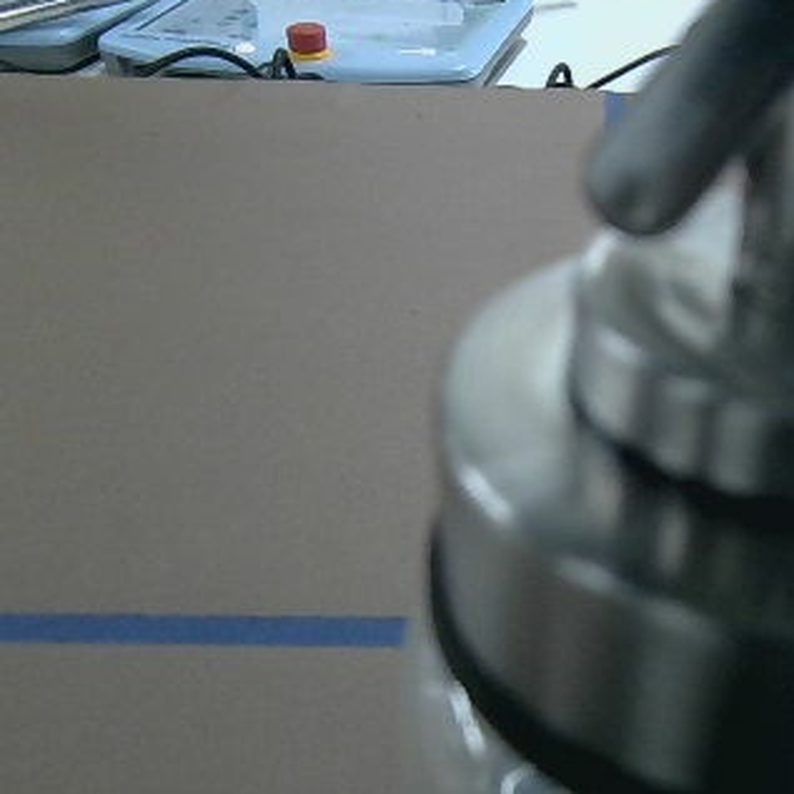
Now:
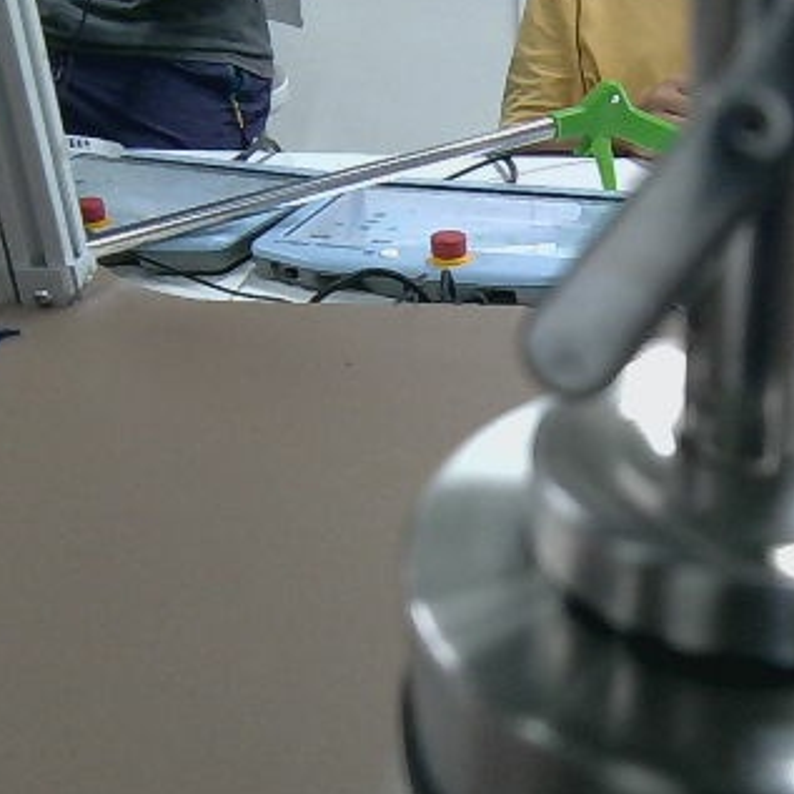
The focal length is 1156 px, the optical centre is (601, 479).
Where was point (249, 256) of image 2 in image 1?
[97, 53]
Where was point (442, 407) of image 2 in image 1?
[249, 176]
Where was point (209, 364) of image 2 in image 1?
[4, 135]
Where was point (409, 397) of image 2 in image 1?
[216, 166]
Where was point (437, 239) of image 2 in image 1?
[293, 31]
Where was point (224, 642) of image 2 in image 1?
out of view
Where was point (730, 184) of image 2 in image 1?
moved
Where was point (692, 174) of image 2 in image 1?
moved
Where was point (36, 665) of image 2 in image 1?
out of view
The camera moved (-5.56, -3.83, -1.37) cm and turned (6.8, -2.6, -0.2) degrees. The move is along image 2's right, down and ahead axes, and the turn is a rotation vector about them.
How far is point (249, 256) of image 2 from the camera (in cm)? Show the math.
Match in image 1: (97, 53)
Lens distortion: small
Corrected for the turn = (97, 53) rotated by (-6.8, 2.6, 0.2) degrees = (176, 208)
Parallax in x = 176 - 249 = -73 px
Pixels from centre = 176 - 601 = -425 px
Depth = (focal length × move right - pixels from centre × move ahead) / parallax = (1156 × (-5.56) - (-425) × (-1.37)) / (-73) = (-6427.36 - 582.25) / (-73) = -7009.61 / (-73) = 96.0 cm
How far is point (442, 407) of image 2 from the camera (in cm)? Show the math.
Match in image 1: (249, 176)
Lens distortion: small
Corrected for the turn = (249, 176) rotated by (-6.8, 2.6, 0.2) degrees = (314, 321)
Parallax in x = 314 - 442 = -128 px
Pixels from centre = 314 - 601 = -287 px
Depth = (focal length × move right - pixels from centre × move ahead) / parallax = (1156 × (-5.56) - (-287) × (-1.37)) / (-128) = (-6427.36 - 393.19) / (-128) = -6820.55 / (-128) = 53.3 cm
